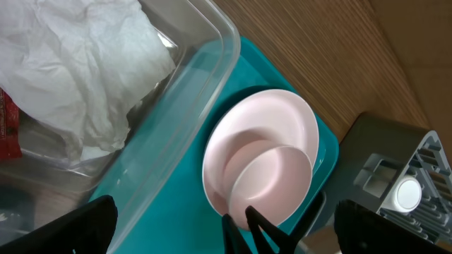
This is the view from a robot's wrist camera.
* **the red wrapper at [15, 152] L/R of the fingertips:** Left
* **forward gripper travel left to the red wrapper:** 65 mm
